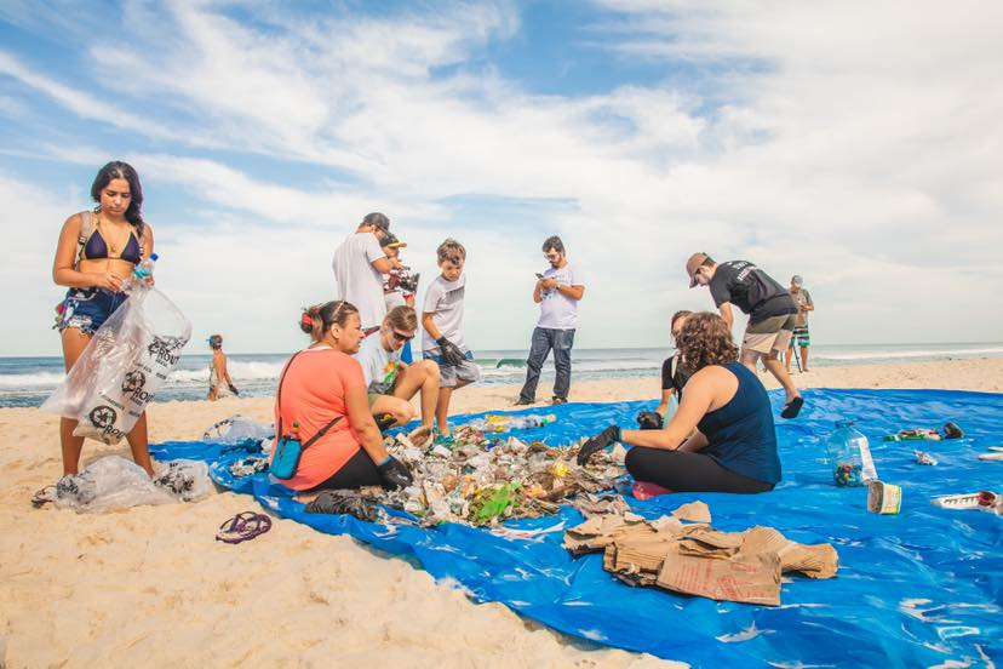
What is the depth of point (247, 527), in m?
3.326
